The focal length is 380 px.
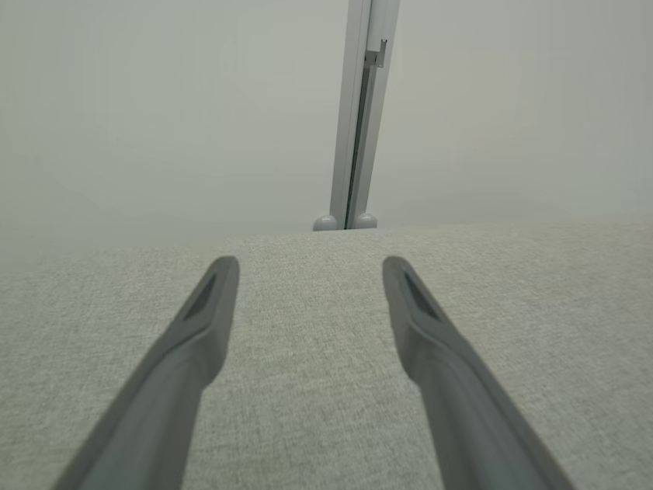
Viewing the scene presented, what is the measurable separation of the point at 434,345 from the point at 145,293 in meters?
0.196

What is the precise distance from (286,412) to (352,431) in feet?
0.088

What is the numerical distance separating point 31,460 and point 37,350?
6.3 cm

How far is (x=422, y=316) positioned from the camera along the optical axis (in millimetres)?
82

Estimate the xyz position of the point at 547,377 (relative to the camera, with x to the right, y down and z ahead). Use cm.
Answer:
(10.3, 6.2, 17.8)

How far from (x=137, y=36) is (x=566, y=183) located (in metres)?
0.750

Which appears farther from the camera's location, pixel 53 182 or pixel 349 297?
pixel 53 182

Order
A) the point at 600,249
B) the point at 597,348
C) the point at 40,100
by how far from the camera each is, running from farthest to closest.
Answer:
the point at 40,100 > the point at 600,249 > the point at 597,348

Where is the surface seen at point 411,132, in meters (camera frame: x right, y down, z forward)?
(0.133, -0.177, 0.600)

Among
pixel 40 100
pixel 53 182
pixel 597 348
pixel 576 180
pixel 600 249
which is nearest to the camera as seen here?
pixel 597 348

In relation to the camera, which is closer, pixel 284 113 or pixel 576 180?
pixel 284 113

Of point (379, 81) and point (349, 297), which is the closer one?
point (349, 297)

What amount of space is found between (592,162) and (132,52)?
2.580 feet

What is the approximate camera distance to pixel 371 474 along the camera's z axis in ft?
0.440

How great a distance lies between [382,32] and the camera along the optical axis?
20.39 inches

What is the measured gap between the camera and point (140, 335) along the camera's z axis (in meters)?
0.191

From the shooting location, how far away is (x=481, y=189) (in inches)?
27.02

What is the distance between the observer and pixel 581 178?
72.7cm

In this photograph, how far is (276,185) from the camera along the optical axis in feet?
1.935

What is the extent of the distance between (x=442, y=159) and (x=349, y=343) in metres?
0.520

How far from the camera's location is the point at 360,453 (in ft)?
0.463

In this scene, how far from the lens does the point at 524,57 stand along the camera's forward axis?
57.8 cm

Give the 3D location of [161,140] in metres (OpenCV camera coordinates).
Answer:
(-0.226, -0.144, 0.517)
